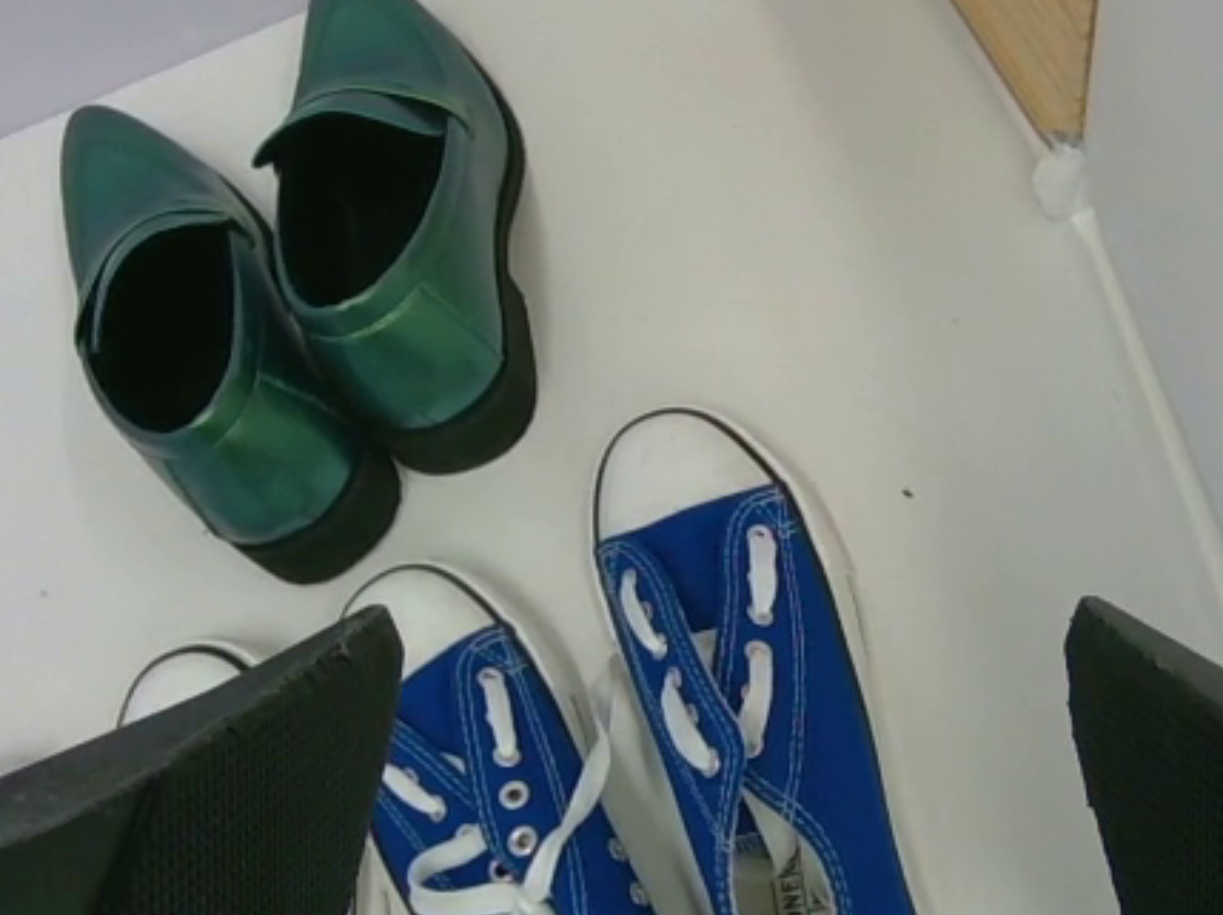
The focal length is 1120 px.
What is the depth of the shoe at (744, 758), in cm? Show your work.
Real size ≈ 7.2 cm
Endpoints: (672, 783), (869, 717)
Apparent size = √((869 − 672)² + (783 − 717)²) = 208 px
Distance = focal length × real size ÷ apparent size = 1120 × 7.2 ÷ 208 = 38.8 cm
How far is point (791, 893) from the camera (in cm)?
34.0
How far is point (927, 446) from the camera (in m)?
0.456
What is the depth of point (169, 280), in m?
0.472
